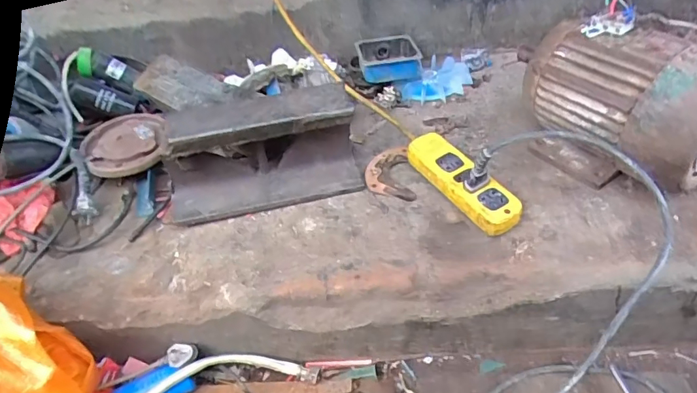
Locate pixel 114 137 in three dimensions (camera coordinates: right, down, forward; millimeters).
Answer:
(-389, -99, 787)

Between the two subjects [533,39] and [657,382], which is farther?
[533,39]

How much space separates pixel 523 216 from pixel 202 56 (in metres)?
0.73

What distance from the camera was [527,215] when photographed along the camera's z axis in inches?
24.87

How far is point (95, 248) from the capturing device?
26.76 inches

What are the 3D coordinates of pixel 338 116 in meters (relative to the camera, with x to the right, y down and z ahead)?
(-0.014, -0.108, 0.636)

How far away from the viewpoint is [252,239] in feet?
2.19

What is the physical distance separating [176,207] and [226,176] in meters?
0.09

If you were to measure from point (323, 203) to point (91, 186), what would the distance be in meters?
0.37

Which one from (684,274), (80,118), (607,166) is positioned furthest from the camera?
(80,118)

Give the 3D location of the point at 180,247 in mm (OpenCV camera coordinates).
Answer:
(-236, 72, 665)

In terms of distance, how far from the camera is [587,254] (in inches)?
23.17

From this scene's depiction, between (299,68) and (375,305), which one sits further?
(299,68)

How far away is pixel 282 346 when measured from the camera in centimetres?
65.5

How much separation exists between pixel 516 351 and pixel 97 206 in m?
0.65

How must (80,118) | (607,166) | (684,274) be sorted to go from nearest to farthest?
(684,274)
(607,166)
(80,118)

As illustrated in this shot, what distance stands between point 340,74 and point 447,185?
0.38 m

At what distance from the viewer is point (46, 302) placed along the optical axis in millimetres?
637

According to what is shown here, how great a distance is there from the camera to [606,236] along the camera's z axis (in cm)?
59.8

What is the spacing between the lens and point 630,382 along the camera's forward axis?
2.036 feet

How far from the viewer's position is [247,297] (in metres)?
0.61

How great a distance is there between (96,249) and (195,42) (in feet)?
1.64

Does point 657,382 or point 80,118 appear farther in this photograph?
point 80,118
